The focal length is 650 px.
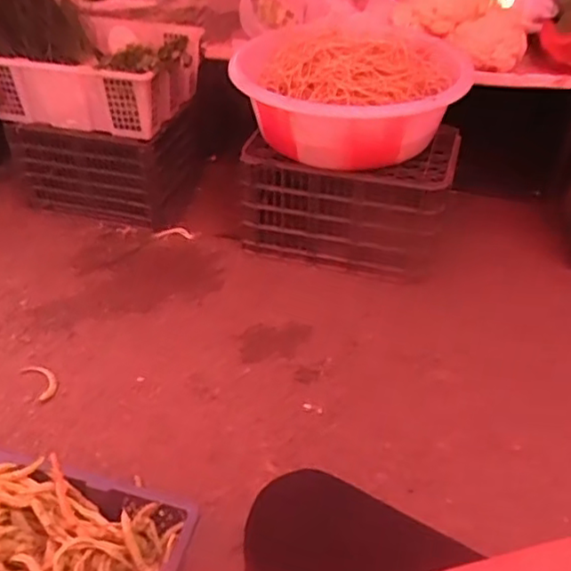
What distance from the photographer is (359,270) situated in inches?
61.42

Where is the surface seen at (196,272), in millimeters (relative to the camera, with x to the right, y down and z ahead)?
(-218, -31, 1596)

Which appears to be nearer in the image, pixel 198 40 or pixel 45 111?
pixel 45 111

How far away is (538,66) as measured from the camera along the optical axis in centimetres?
174.3

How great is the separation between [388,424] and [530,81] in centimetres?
105.1

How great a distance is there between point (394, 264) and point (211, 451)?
644 mm

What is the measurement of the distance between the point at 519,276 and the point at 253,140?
700 millimetres

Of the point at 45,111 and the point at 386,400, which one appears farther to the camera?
the point at 45,111

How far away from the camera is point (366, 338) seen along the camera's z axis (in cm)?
138.9

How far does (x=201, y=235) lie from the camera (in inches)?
65.65

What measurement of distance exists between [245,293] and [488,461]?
0.635m

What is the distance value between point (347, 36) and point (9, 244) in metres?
0.981

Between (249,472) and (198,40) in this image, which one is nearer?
(249,472)

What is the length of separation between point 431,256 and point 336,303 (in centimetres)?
25.2

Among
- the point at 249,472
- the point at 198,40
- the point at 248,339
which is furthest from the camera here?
the point at 198,40

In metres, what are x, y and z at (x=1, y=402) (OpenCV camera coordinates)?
(-0.536, 0.221, 1.232)

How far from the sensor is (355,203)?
148.0 centimetres

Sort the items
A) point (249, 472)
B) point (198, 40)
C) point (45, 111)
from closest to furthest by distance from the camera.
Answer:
point (249, 472) → point (45, 111) → point (198, 40)

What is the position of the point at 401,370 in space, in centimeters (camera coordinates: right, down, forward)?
(23.8, 17.4, 133.4)

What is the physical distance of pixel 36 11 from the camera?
1.614 meters

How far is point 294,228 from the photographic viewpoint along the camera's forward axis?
155.2 cm

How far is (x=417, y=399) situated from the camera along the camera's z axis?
1.268 meters

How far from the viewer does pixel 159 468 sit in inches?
44.43
